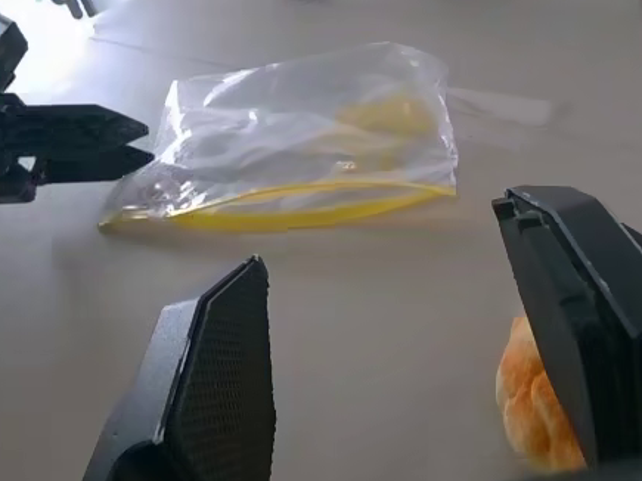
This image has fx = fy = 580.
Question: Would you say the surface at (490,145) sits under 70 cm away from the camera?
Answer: yes

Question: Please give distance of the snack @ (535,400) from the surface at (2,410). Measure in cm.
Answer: ~24.3 cm

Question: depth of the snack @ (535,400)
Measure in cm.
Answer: ~18.1 cm

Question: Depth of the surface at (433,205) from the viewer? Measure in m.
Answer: ~0.317 m

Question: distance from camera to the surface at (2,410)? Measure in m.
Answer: ~0.283 m

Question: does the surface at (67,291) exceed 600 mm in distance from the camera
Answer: no

